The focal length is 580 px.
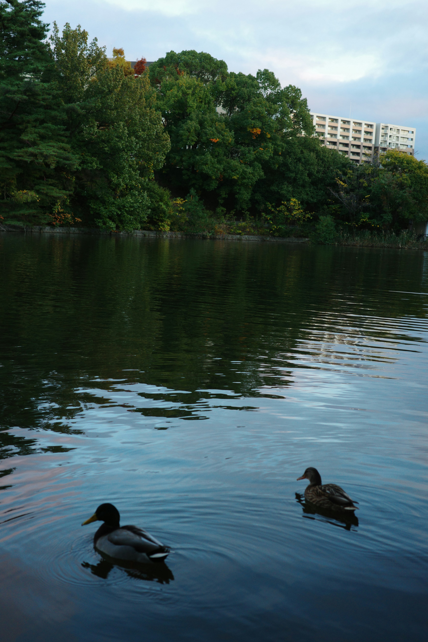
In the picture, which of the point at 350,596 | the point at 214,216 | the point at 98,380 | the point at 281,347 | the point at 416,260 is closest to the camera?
the point at 350,596

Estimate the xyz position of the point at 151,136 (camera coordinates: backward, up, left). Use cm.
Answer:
(-4599, 1442, 488)

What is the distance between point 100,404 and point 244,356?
337 centimetres

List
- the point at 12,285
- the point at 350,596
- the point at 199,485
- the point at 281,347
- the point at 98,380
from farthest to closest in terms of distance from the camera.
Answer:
the point at 12,285, the point at 281,347, the point at 98,380, the point at 199,485, the point at 350,596

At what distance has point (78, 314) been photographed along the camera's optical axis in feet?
40.6

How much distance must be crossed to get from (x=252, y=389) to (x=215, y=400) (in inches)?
29.9

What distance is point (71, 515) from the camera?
429 centimetres

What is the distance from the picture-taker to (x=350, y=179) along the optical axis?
211 ft

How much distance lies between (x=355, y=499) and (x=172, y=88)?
58.0 metres

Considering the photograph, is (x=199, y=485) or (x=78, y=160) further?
(x=78, y=160)

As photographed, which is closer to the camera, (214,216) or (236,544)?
(236,544)

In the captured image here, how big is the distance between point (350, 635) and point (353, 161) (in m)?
69.1

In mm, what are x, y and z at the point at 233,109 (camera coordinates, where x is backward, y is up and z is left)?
(-65639, 23586, -2219)

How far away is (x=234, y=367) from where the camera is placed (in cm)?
902

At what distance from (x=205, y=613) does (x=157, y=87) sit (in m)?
63.2

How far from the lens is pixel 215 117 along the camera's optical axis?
5749 cm

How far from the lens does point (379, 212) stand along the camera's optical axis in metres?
63.8

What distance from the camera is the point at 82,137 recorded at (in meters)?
43.4

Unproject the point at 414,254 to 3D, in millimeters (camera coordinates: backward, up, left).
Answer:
(-51346, 5855, -17525)

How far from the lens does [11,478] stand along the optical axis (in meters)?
4.87

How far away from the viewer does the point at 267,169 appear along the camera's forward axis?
64.8 m

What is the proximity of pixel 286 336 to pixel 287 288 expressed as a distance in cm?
838

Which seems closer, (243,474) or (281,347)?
(243,474)
